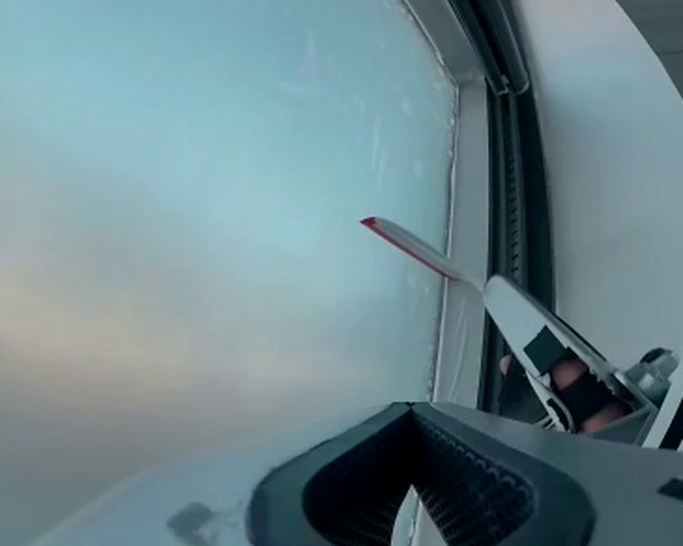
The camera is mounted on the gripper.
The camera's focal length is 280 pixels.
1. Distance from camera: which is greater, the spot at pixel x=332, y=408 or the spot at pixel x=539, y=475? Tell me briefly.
The spot at pixel x=332, y=408 lies farther out.
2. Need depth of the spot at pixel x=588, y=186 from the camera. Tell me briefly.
The spot at pixel x=588, y=186 sits about 29.0 centimetres away.
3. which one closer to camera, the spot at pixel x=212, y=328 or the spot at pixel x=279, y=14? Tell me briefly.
The nearer one is the spot at pixel x=212, y=328.
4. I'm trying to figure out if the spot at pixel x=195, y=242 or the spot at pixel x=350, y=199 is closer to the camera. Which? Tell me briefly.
The spot at pixel x=195, y=242 sits closer.
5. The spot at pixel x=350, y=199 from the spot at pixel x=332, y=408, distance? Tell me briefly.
14.8 centimetres
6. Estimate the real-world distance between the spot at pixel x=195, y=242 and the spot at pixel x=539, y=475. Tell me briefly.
My estimate is 15.4 centimetres.
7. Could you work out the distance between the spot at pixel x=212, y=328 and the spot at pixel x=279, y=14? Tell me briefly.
I get 20.5 centimetres.
